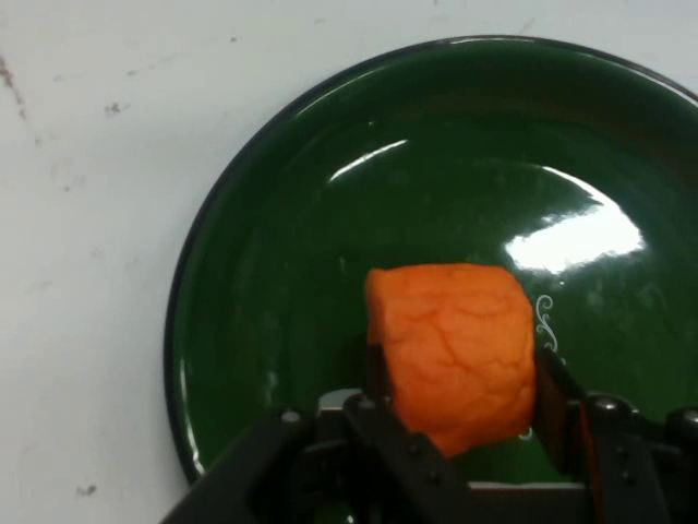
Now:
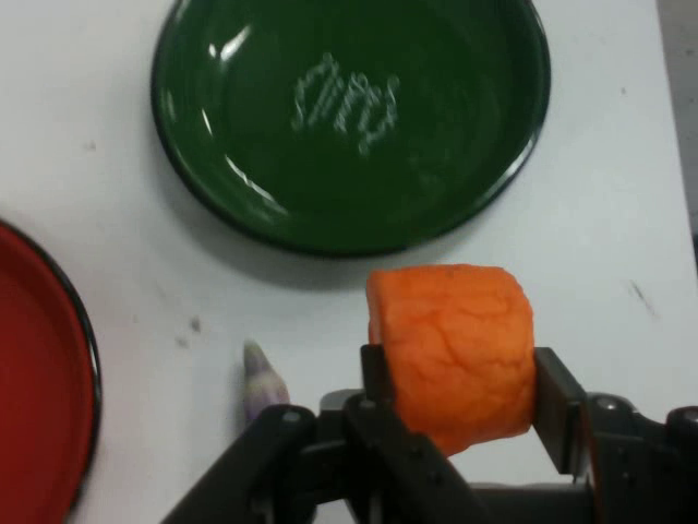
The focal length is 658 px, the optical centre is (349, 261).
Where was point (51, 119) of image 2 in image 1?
[25, 455]
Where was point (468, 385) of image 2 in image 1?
moved
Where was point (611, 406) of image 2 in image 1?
on the gripper
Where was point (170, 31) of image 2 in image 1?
[189, 302]
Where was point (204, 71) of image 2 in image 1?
[250, 346]
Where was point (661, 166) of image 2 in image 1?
out of view
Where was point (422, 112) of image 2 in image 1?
[609, 354]
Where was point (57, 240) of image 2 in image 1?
out of view
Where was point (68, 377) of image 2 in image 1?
out of view
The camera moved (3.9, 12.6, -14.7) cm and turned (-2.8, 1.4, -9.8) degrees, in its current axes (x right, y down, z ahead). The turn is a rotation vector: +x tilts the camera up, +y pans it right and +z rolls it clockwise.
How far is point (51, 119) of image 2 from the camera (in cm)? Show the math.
In image 1: (25, 455)
Lens distortion: small
With the camera's turn undone = (25, 455) rotated by (2.8, -1.4, 9.8) degrees = (-17, 364)
Shift in y = 364 - 119 = 245 px
Pixels from centre = 364 - 261 = 103 px
Depth = (focal length × move down - pixels from centre × move ahead) / shift = (658 × 12.6 - 103 × (-14.7)) / 245 = (8290.8 - (-1514.1)) / 245 = 9804.9 / 245 = 40.0 cm
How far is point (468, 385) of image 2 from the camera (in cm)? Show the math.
In image 1: it moved, so can't triangulate
Estimated depth ≈ 16.1 cm
